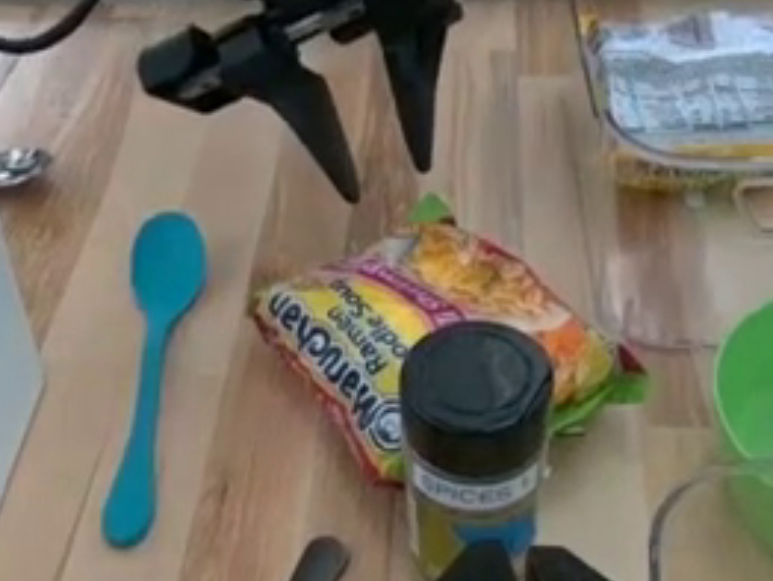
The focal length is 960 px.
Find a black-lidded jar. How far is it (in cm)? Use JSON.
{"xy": [479, 373], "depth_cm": 27.5}
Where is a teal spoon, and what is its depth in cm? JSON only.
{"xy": [166, 258], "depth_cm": 45.4}
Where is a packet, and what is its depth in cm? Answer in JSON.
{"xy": [343, 317], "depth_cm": 38.0}
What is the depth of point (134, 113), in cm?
55.5
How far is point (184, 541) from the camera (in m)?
0.364
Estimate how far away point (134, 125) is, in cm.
54.6
